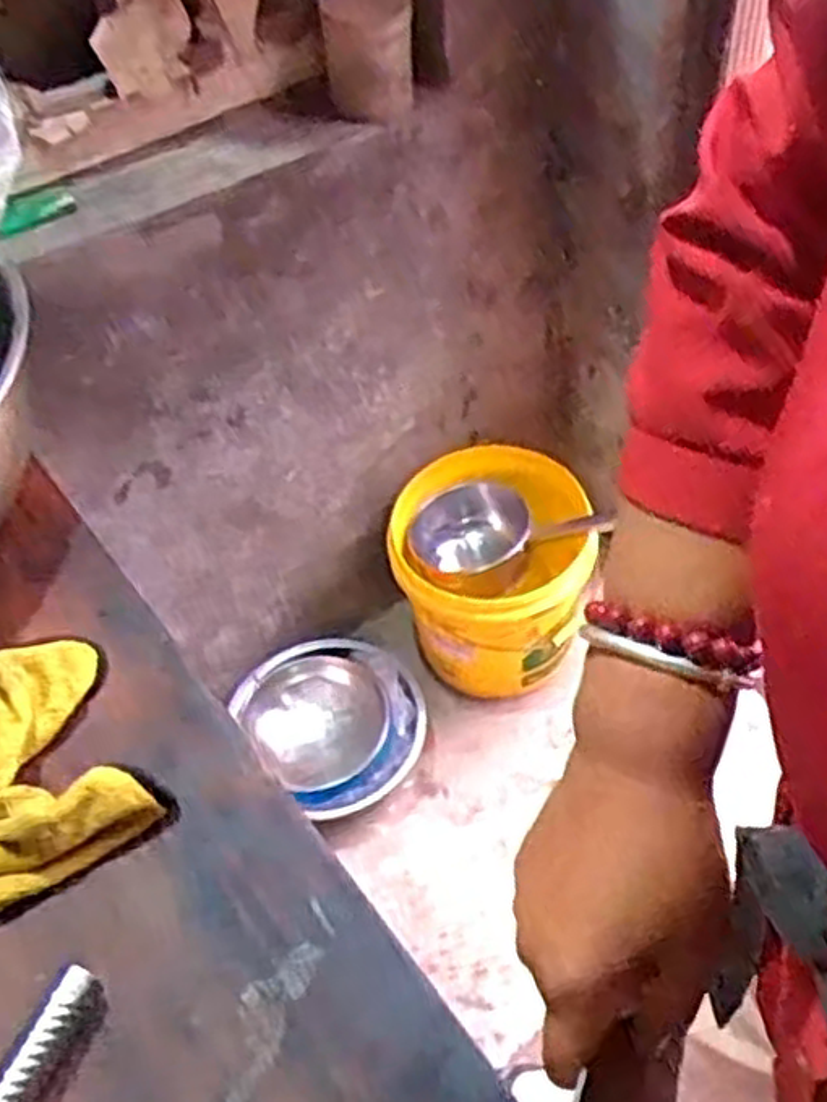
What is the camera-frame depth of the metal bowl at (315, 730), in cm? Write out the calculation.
Edges: (279, 652), (387, 796)
Actual span parallel to the image plane ≈ 24.1 cm
Apparent span = √((387 - 279)² + (796 - 652)²) = 180 px
Focal length ≈ 1020 px
Depth = focal length × actual span / apparent span = 1020 × 24.1 / 180 = 136.6 cm
